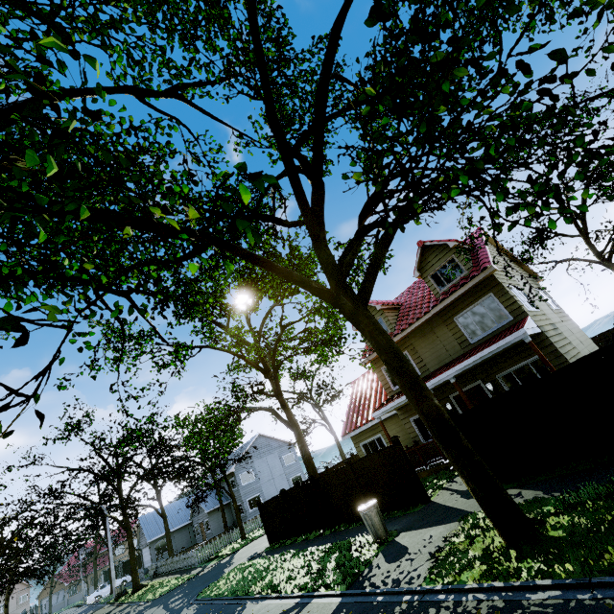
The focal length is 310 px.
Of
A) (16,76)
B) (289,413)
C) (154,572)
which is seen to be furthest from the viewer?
(154,572)

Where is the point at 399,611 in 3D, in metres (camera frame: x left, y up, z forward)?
(-1.64, -5.39, 5.43)

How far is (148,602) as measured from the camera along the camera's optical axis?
61.9ft

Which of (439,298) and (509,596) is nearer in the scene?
(509,596)

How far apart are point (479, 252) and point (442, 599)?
1321cm

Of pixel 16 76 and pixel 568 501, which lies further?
pixel 568 501

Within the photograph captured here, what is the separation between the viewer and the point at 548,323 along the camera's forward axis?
13.3 meters

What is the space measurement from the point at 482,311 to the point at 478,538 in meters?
9.54

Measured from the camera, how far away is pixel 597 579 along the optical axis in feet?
12.9

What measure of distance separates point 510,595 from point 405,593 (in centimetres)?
220

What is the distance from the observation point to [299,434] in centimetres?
2002

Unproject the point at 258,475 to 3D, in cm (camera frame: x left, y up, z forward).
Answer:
(645, -2242, 4088)

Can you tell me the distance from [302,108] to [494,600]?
45.0ft

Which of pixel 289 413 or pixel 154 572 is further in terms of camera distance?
pixel 154 572

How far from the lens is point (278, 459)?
4375 centimetres

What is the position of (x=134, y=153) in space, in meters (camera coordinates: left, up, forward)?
(4.21, 3.74, 7.50)

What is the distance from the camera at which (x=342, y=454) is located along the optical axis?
115 feet

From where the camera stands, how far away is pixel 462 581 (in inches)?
212

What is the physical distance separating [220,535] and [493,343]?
136 ft

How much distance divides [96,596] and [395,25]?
5789cm

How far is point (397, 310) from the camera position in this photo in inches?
723

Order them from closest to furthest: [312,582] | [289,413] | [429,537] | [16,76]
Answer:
1. [16,76]
2. [429,537]
3. [312,582]
4. [289,413]

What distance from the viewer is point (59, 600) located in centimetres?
6147
